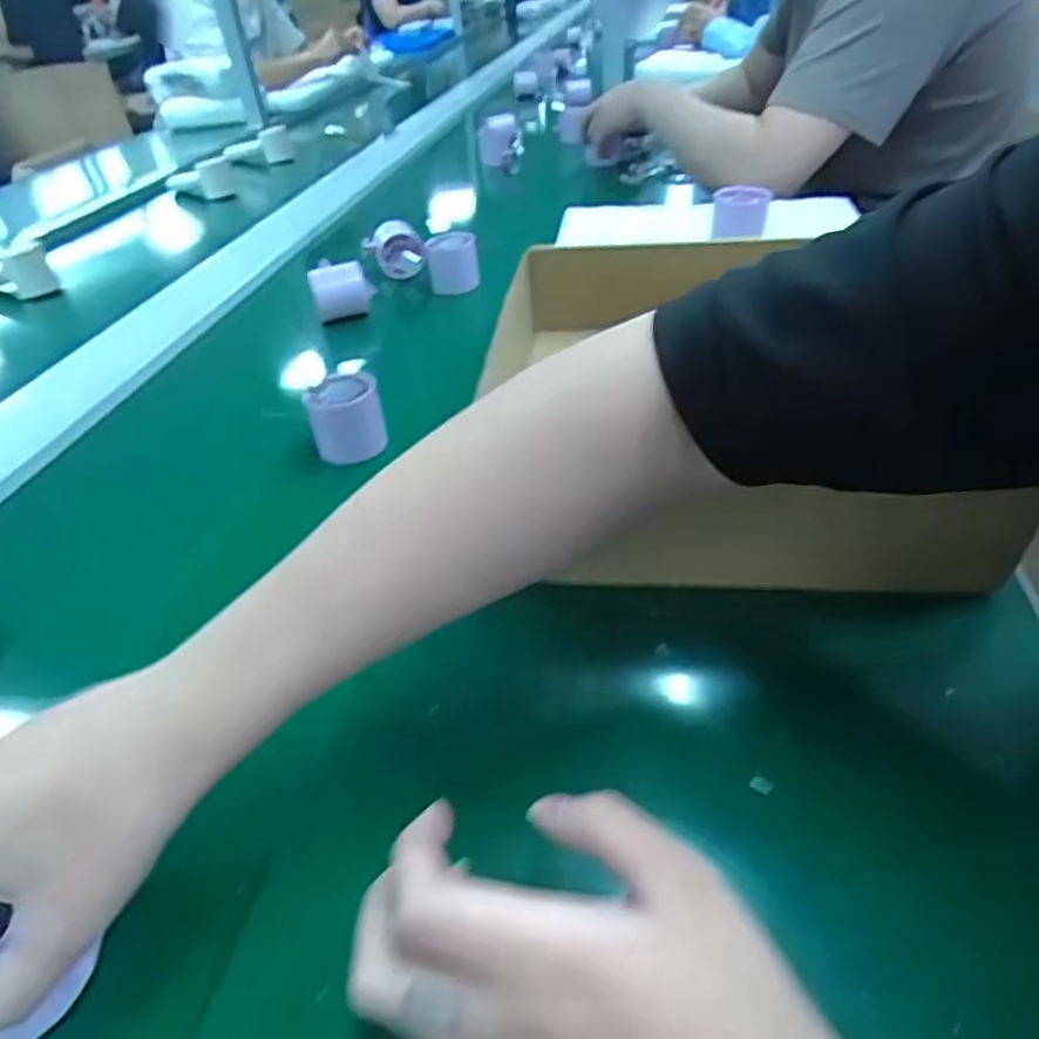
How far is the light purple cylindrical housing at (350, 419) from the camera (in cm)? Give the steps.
Endpoints: (336, 373), (358, 464)
True size ≈ 7.3 cm
Size in pixels = √((358 - 336)² + (464 - 373)²) = 94 px
Focal length ≈ 700 px
Depth = focal length · true size / size in pixels = 700 · 7.3 / 94 = 54.4 cm
